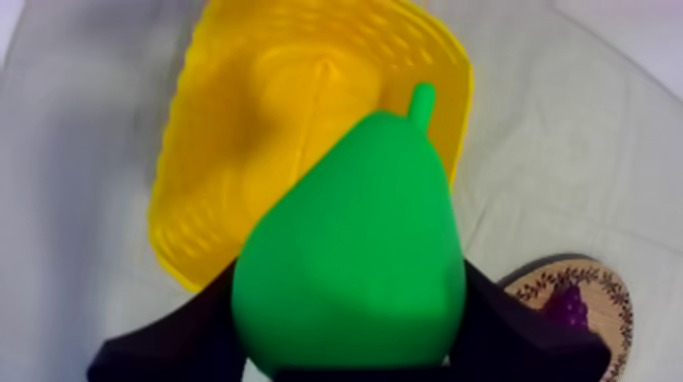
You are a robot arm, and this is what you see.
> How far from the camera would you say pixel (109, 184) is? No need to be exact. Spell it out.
Thirty-two centimetres.
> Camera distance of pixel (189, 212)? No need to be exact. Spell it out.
Twenty-six centimetres.
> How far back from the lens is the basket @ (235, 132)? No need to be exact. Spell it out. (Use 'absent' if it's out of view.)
Thirty-one centimetres.
